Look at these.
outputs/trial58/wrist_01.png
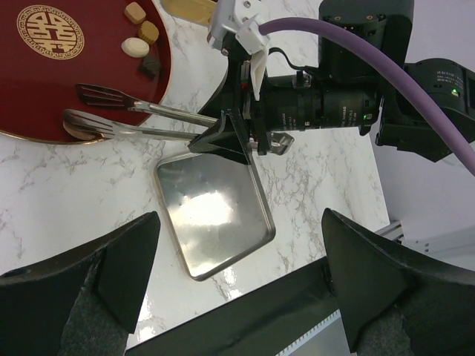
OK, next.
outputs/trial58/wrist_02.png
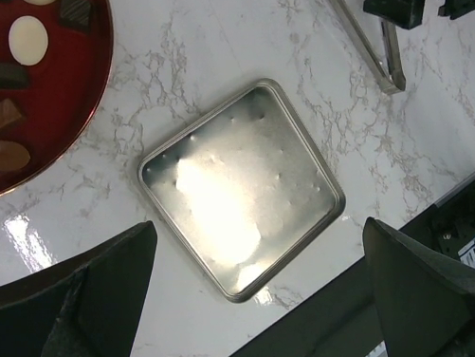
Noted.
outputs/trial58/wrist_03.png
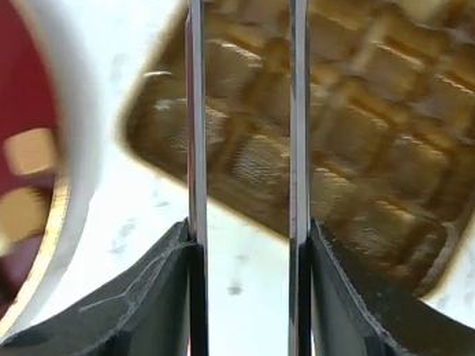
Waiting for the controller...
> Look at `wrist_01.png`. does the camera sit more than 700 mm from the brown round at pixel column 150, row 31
No
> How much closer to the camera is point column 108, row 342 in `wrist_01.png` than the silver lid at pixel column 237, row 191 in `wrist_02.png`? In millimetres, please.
310 mm
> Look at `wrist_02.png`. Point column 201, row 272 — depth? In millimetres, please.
390 mm
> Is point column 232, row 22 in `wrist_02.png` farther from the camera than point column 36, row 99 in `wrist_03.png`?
Yes
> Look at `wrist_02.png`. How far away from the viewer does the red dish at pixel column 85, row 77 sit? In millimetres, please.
346 mm
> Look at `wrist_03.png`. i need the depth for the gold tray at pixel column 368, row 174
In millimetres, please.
308 mm
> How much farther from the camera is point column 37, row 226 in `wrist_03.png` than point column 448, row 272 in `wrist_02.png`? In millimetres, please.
217 mm
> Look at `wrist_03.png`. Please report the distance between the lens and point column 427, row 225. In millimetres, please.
290 mm
